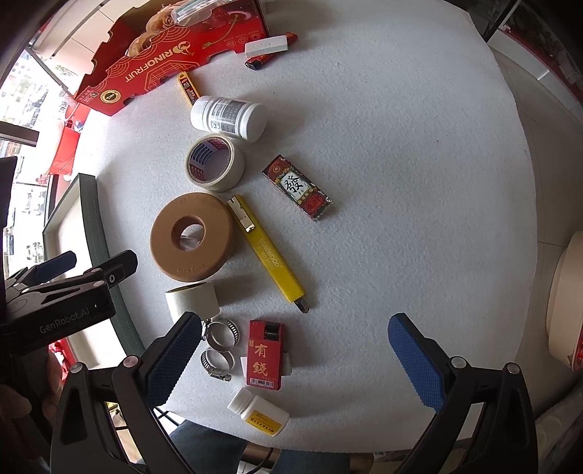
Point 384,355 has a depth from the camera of 0.19 metres.
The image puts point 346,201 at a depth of 0.19 metres.
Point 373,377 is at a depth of 0.20 metres.
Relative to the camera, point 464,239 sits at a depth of 0.18 metres.
